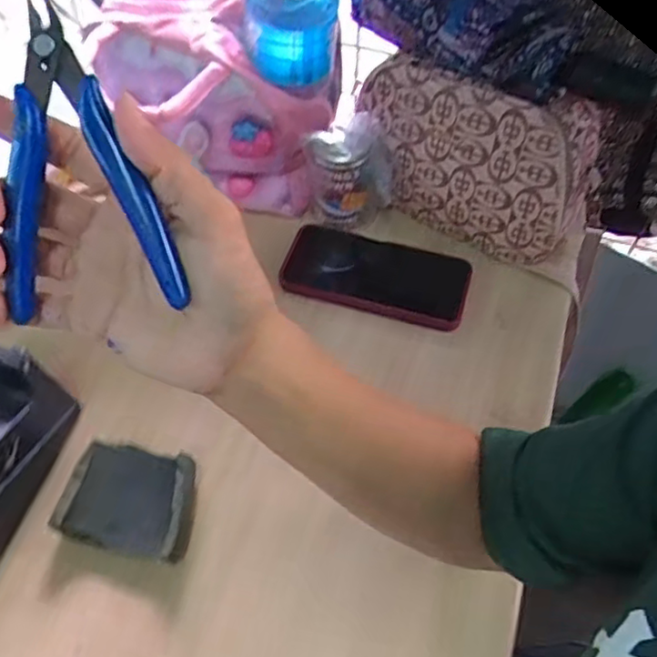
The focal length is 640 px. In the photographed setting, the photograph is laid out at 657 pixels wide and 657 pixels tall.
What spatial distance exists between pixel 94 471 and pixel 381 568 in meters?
0.21

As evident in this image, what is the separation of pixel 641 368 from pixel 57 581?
0.71 meters

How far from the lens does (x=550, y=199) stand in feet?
1.83

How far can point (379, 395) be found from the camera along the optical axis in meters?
0.35

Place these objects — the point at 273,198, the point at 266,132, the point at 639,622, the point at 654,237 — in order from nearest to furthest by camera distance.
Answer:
the point at 639,622
the point at 266,132
the point at 273,198
the point at 654,237

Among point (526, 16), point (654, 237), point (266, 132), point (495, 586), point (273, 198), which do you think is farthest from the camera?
point (654, 237)

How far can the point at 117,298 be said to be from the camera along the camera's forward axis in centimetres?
27.5

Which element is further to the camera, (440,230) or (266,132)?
(440,230)

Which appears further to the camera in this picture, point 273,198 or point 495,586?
point 273,198

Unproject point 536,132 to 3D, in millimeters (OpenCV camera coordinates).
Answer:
(171, -162, 531)

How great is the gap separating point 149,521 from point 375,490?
0.19m

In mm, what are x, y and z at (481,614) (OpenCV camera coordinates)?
(105, 197, 443)

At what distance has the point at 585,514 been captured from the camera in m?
0.33

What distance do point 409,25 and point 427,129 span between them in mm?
92

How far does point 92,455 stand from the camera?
0.46 m

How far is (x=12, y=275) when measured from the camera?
261 millimetres

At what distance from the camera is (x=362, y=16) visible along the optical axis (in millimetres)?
591

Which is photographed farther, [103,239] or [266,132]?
[266,132]

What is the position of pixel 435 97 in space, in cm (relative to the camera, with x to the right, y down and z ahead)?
(9.3, -20.1, 56.1)

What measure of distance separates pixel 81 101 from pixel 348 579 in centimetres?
35.0

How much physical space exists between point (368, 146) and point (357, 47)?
151 millimetres

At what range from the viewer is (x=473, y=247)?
630 mm

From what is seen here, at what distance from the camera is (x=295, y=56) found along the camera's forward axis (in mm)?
534
